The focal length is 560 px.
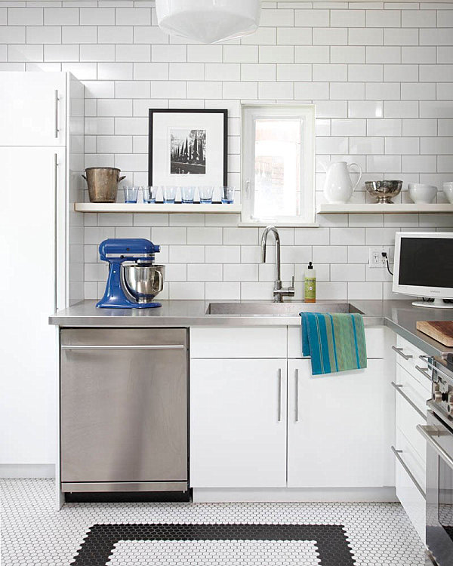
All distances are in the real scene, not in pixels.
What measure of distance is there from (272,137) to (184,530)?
218 cm

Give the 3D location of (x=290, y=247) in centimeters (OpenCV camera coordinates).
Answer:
(37, -20, 327)

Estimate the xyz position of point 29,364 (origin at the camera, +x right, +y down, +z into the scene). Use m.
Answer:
(-1.02, 0.42, 2.90)

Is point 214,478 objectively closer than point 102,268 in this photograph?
Yes

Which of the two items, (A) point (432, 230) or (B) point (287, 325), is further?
(A) point (432, 230)

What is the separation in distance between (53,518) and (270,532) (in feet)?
3.21

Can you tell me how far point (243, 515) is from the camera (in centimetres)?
256

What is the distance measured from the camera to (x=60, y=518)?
2.53 metres

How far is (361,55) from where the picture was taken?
3.22 meters

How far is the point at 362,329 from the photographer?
2.54 m

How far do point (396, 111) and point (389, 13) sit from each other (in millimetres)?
560

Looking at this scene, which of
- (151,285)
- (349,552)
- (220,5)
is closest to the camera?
(220,5)

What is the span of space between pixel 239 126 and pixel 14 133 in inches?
48.0

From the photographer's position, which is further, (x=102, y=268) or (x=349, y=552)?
(x=102, y=268)

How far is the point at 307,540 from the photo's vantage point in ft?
7.66

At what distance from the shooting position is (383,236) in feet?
10.8

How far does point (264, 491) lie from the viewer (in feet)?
8.75

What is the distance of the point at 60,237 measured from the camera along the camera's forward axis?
2912 mm

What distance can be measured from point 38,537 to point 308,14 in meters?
3.01

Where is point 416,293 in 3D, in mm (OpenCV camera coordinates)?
(994, 57, 2939)

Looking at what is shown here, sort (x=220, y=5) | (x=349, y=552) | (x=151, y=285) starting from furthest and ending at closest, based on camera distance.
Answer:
(x=151, y=285)
(x=349, y=552)
(x=220, y=5)

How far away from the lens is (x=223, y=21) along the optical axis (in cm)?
175

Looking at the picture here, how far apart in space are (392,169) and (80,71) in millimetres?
1880
